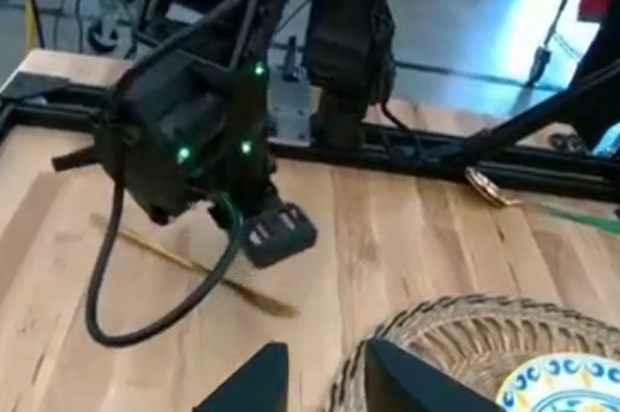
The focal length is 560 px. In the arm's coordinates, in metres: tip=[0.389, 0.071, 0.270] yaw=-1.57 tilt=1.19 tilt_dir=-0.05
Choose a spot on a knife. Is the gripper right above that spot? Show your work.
Knife: at (261, 301)
Where the gripper would land: below the image
Offset right in the image ≈ 0.006 m
Offset up in the image ≈ 0.277 m
Image right, in the arm's axes = (cos(yaw), sin(yaw)) = (cos(-1.57), sin(-1.57)) = (0.001, -1.000)
Image up, in the arm's axes = (-sin(yaw), cos(yaw)) = (1.000, 0.001)
Move = offset right × image right + offset up × image up = 0.006 × (0.001, -1.000) + 0.277 × (1.000, 0.001) = (0.277, -0.006) m
Target = tip + move = (0.389, 0.071) + (0.277, -0.006) = (0.666, 0.065) m
Length of the move = √(0.277² + (-0.006)²) = 0.277 m
Lined up (within 0.02 m)? 0.277 ≥ 0.02, so no
